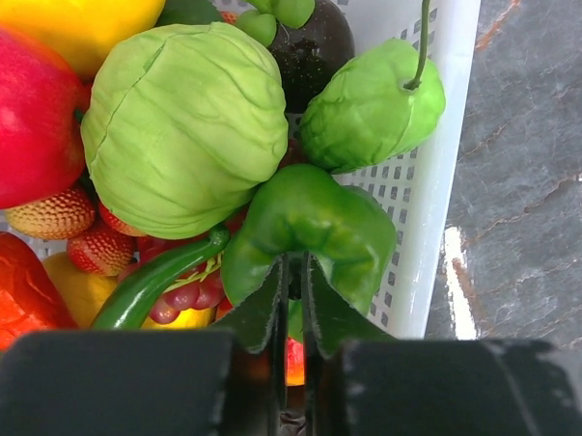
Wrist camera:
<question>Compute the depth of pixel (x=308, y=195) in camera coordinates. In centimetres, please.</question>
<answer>15.1 cm.</answer>
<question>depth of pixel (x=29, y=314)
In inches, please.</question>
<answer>7.4 in.</answer>
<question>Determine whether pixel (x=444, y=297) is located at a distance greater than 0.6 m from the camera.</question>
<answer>No.</answer>
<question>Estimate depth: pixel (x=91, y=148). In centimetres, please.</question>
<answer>14.9 cm.</answer>
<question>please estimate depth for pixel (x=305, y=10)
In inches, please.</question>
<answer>7.4 in.</answer>
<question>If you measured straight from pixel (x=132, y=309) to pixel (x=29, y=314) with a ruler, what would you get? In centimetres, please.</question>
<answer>6.2 cm.</answer>
